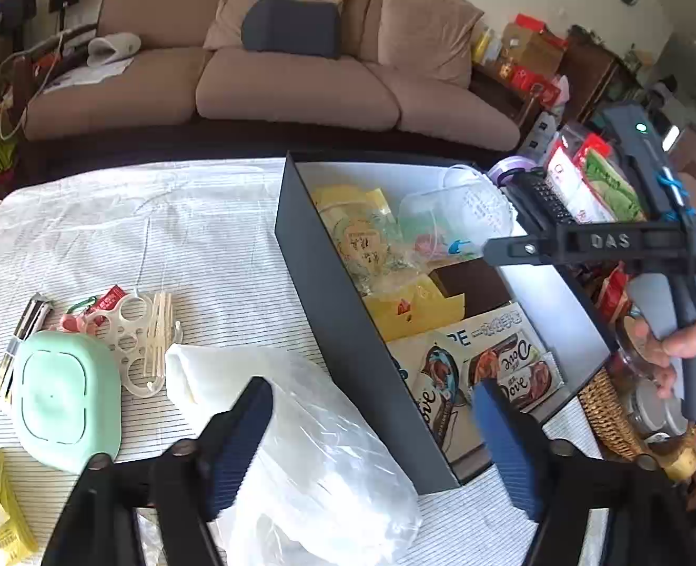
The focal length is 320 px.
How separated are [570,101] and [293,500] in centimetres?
261.9

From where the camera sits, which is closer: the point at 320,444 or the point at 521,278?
the point at 320,444

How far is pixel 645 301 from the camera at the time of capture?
0.142m

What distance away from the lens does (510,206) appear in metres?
0.396

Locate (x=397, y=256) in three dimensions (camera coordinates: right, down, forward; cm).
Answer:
(5.9, -3.2, 38.4)

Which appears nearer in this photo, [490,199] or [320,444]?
[320,444]

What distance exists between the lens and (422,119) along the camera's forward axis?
3.312 ft

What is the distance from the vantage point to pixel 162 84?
68.3cm

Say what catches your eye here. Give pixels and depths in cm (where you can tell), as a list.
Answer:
- clear plastic bag (317, 462)
- chocolate bars (516, 377): 31.5 cm
- striped tablecloth (164, 230): 35.8 cm
- dark box (354, 336): 23.5 cm

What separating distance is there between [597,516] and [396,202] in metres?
0.519

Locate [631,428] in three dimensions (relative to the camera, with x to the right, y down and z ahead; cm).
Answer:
(34.7, 17.7, 25.6)

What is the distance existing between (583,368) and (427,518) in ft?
0.865

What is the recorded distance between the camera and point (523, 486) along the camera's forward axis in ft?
0.205

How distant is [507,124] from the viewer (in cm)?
116.3

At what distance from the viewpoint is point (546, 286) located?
14.36 inches

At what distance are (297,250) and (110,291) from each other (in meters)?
0.216

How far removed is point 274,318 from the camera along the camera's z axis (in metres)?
0.330

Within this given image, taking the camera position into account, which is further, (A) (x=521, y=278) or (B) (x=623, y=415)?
(A) (x=521, y=278)
